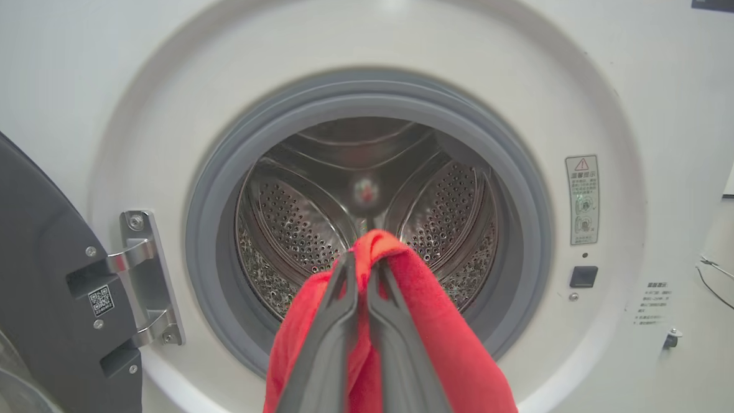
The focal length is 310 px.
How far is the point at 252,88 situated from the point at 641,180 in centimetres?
30.0

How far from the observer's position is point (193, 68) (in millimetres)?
220

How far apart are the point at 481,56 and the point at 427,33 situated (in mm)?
42

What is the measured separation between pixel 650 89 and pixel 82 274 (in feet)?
1.360

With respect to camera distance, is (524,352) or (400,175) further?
(400,175)

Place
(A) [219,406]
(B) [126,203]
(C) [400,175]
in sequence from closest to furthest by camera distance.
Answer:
1. (B) [126,203]
2. (A) [219,406]
3. (C) [400,175]

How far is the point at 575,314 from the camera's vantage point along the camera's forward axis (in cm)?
28.2

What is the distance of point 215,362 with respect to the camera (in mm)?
289

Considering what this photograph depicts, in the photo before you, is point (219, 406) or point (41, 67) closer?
point (41, 67)

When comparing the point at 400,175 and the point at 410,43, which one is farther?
the point at 400,175

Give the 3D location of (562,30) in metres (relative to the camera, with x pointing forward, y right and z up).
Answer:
(0.210, 0.129, 0.117)

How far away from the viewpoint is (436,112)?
0.748 ft

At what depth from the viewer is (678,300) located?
0.264 meters

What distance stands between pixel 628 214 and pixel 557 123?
9.8 cm

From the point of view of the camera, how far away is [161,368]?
28.0 cm

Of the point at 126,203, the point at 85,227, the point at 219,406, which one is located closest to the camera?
the point at 85,227

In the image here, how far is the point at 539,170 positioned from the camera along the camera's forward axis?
246 mm

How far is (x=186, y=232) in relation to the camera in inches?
9.86

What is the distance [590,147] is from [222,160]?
28.6 cm

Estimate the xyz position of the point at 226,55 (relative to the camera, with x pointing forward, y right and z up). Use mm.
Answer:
(220, -100, 108)

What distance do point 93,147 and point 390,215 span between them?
44.5 cm

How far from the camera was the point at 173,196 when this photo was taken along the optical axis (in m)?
0.244

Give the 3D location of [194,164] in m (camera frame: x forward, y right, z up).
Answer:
(0.238, -0.137, 0.033)
